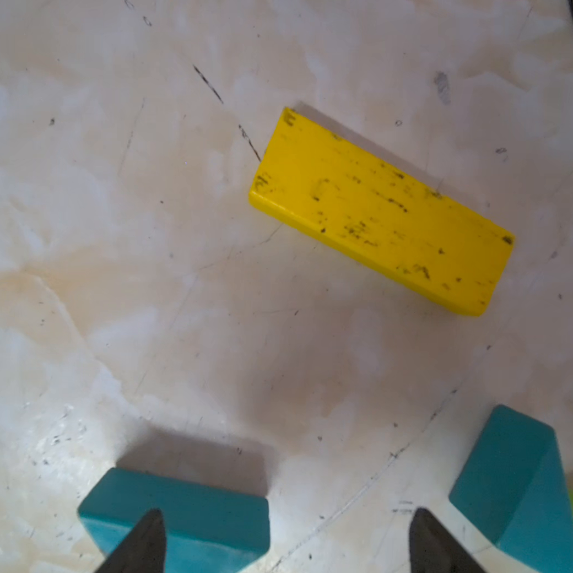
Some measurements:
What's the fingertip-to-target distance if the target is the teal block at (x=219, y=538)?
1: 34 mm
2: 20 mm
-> 1: 34 mm
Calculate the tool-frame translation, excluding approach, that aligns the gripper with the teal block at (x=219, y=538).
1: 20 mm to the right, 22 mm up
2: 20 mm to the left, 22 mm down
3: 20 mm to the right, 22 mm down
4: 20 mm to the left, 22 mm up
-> 2: 20 mm to the left, 22 mm down
